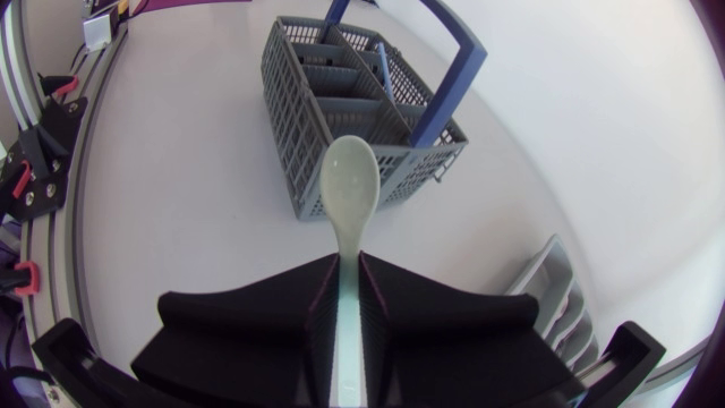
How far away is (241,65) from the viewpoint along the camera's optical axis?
1.174ft

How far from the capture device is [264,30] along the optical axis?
1.477ft

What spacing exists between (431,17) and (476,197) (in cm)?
70.5

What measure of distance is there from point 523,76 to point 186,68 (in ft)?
2.570

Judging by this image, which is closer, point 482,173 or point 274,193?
point 274,193

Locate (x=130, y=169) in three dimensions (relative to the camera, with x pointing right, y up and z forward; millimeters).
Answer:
(-242, 24, 203)

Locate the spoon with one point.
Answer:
(348,186)

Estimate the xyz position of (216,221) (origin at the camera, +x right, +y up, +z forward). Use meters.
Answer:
(-0.128, -0.029, 0.220)

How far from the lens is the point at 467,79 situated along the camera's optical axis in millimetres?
144

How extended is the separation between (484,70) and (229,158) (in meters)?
0.732

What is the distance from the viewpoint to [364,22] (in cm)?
68.5

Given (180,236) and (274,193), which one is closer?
(180,236)

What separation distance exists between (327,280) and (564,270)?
18.10 inches

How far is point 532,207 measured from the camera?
0.459m

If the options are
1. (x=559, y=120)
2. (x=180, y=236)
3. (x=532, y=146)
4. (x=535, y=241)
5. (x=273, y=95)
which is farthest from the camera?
(x=532, y=146)

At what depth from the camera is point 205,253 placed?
7.87 inches

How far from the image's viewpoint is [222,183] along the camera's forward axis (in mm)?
243

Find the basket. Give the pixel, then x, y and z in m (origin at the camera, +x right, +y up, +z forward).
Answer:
(329,108), at (-0.019, 0.069, 0.205)

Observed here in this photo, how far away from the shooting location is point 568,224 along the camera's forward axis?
509 millimetres
